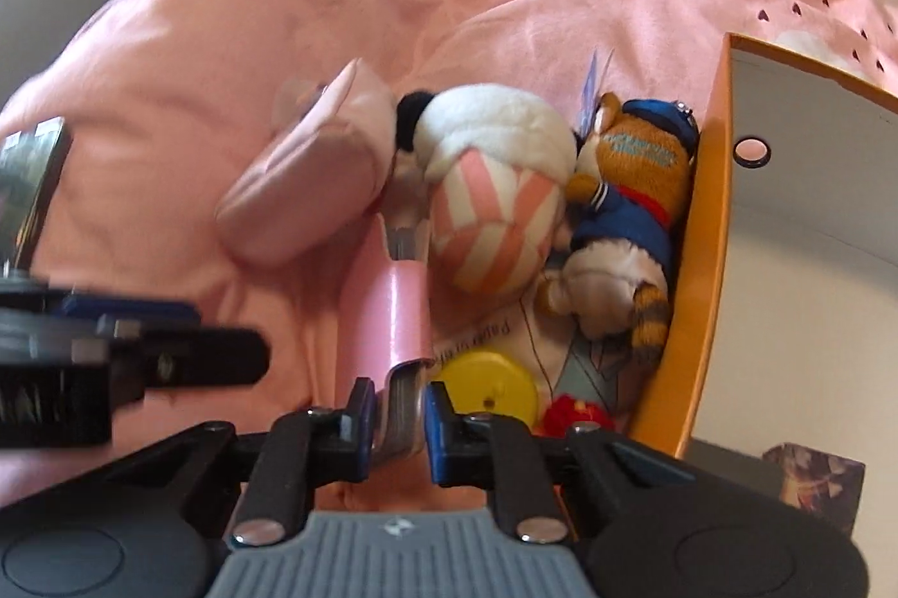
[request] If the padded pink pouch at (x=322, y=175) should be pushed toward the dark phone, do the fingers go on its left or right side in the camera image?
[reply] right
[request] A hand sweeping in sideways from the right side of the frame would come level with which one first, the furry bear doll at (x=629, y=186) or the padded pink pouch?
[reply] the furry bear doll
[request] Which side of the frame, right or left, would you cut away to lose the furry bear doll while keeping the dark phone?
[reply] right
